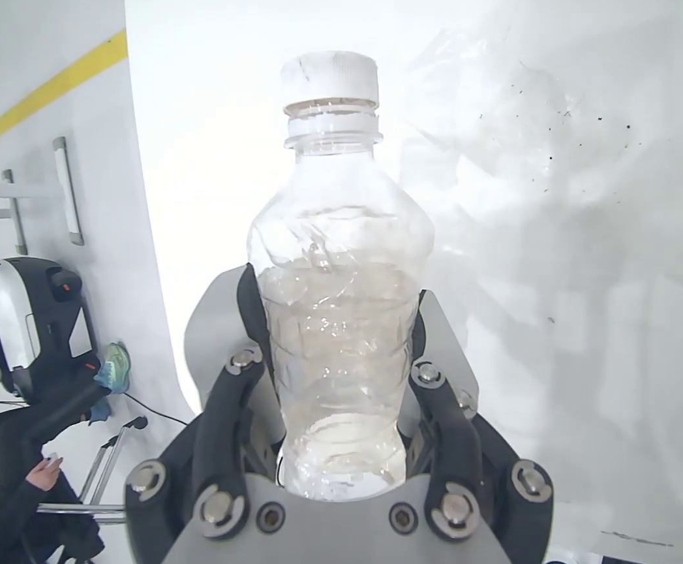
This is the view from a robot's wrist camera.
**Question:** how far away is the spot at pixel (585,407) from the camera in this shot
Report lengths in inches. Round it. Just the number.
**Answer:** 6

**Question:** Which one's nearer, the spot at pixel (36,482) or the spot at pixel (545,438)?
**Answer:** spot at pixel (545,438)

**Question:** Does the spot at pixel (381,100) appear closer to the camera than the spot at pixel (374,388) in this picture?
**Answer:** no

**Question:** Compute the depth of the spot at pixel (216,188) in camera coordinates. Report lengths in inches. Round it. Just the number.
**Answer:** 9

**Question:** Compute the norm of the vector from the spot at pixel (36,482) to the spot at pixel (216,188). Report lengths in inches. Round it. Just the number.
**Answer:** 59

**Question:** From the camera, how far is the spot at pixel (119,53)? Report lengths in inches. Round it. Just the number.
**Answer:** 43

